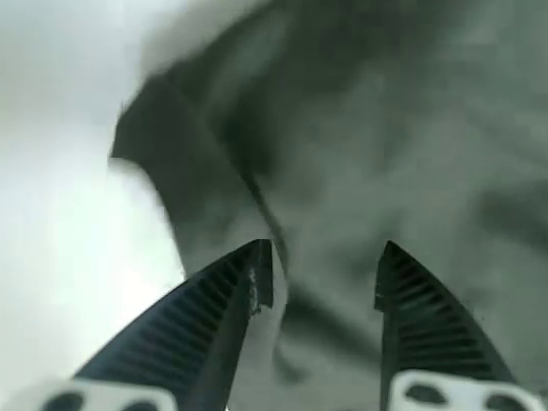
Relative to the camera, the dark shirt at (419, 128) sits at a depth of 15.4 cm.
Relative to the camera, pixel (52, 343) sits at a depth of 20.5 cm.
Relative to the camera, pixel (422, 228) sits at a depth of 16.9 cm.
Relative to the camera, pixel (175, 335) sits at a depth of 9.5 cm.
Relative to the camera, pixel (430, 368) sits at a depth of 8.4 cm.
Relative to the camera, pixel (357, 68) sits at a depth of 14.8 cm.
